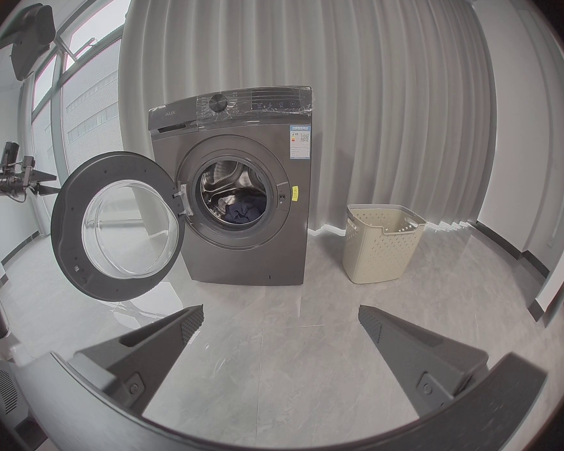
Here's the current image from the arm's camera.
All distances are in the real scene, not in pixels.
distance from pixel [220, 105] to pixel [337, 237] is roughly 1095 mm
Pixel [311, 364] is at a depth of 472 mm.
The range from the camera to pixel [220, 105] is 425 mm.
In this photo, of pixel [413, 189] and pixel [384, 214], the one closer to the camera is pixel [384, 214].
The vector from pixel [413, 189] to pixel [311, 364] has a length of 1395 mm.
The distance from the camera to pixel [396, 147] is 1000 mm.
